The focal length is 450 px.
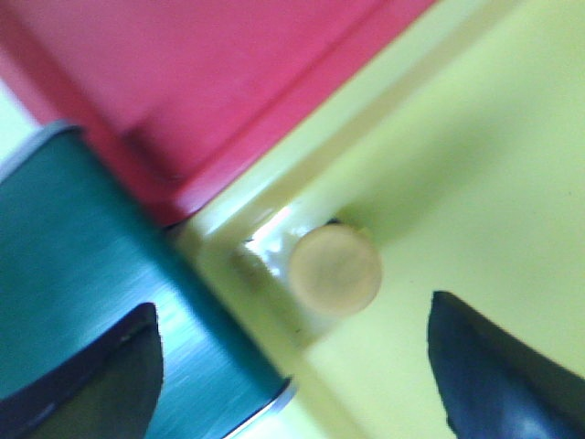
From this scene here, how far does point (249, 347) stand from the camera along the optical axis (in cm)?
19.9

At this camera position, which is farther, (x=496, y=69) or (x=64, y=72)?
(x=64, y=72)

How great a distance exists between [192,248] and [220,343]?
5.4 cm

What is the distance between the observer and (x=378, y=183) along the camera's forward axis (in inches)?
9.84

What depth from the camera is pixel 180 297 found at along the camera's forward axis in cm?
19.4

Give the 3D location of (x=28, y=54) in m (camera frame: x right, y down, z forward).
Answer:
(-0.143, -0.084, 0.248)

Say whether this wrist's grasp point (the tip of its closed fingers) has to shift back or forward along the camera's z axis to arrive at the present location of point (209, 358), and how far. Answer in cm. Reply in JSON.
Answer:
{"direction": "forward", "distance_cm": 7.8}

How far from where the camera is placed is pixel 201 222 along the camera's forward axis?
229mm

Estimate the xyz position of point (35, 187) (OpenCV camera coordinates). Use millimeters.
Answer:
(-109, -9, 195)

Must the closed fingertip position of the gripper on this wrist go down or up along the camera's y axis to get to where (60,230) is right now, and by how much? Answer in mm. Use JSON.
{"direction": "up", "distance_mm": 23}

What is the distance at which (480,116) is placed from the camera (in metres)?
0.243

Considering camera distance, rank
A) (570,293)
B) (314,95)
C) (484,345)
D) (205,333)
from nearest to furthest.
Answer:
(484,345), (205,333), (314,95), (570,293)

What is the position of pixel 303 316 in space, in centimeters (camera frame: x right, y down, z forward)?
(0.8, 6.2, 25.7)

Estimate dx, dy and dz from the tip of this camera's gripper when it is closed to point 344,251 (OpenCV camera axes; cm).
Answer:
(1.9, -1.5, 6.3)

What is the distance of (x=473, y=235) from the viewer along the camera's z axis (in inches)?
9.71

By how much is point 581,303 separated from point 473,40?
151mm

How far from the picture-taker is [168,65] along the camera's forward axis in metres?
0.260

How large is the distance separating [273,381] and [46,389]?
13.4 cm

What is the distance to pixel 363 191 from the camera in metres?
0.251

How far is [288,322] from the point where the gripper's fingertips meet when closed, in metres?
0.145

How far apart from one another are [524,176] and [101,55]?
24.5 cm

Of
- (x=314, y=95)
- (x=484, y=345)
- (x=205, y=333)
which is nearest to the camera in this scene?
(x=484, y=345)

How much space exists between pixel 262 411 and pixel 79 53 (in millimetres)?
218

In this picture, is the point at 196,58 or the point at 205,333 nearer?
the point at 205,333

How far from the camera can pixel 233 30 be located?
0.257 m

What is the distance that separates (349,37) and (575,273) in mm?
172
